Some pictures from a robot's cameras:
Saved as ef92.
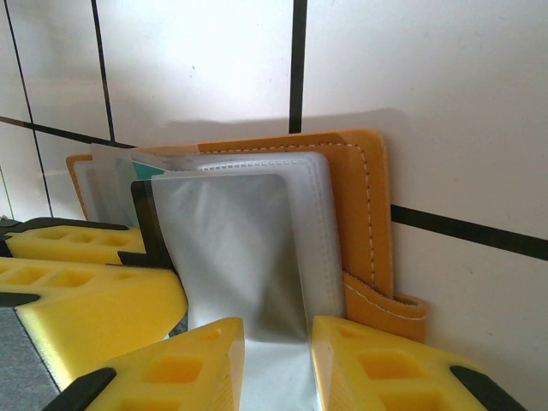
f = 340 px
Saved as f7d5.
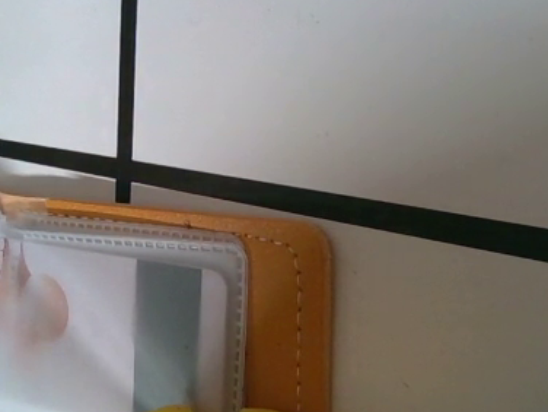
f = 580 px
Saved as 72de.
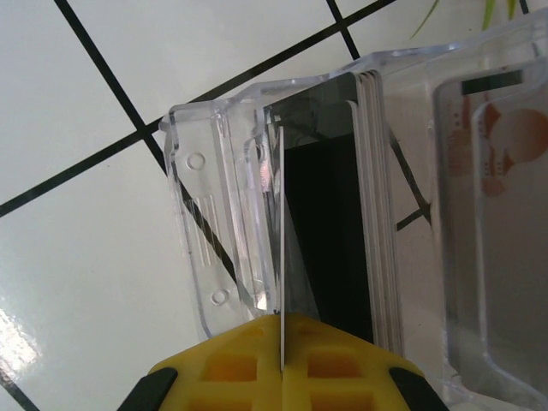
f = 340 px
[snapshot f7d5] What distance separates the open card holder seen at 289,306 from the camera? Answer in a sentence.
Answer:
The camera is 0.079 meters from the open card holder seen at 289,306.
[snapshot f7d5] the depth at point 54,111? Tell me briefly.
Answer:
Around 0.102 meters.
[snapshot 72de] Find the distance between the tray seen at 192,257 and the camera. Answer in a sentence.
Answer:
Its depth is about 0.148 meters.
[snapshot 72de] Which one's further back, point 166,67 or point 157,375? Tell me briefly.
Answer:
point 166,67
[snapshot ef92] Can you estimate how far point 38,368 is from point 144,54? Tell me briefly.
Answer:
About 0.104 meters.
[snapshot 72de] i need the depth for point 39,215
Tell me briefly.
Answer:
Depth: 0.132 meters.
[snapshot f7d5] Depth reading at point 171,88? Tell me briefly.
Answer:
Maybe 0.088 meters.
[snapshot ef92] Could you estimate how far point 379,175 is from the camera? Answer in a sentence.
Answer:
I'd estimate 0.073 meters.
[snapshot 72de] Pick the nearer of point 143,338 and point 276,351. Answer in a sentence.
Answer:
Point 276,351 is nearer.
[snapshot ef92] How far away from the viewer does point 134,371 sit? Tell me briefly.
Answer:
0.063 meters or so.
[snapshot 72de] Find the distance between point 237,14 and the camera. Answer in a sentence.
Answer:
I'd say 0.141 meters.
